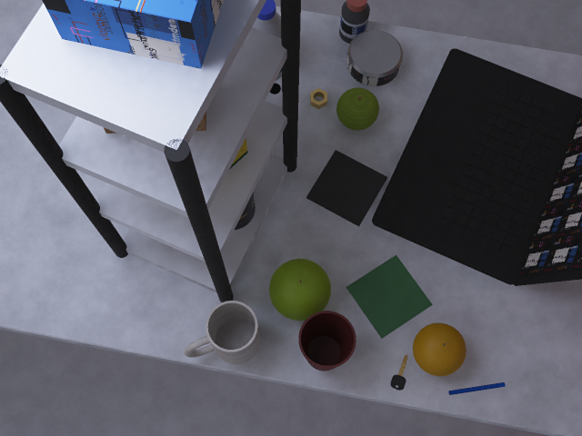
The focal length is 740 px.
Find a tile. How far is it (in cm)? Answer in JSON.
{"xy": [388, 296], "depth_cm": 103.8}
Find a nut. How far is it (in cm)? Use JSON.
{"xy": [318, 94], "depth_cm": 114.1}
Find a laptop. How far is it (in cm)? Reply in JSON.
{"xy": [493, 174], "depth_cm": 109.1}
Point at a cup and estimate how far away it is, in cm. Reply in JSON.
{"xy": [326, 340], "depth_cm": 101.4}
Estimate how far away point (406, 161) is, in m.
1.098
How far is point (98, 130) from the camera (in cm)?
76.0
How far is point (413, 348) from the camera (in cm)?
98.0
